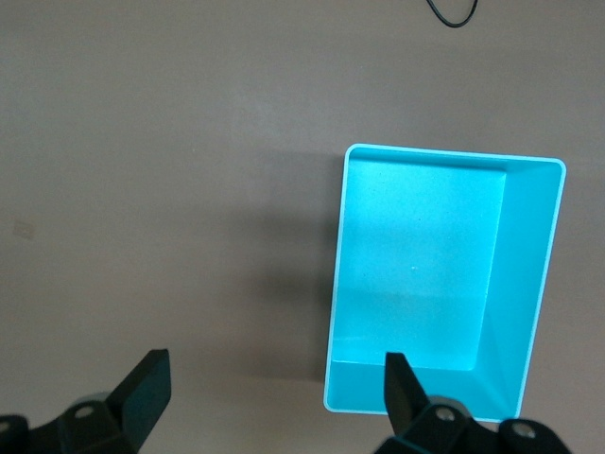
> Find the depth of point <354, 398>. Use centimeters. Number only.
46.1
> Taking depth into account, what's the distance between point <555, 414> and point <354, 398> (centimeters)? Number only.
34.2
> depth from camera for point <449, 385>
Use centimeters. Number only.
50.9
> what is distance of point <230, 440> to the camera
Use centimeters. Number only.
56.6
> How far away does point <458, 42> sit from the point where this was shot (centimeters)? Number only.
46.4
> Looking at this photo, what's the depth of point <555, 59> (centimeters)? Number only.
46.7
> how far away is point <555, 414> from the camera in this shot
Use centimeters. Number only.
55.5
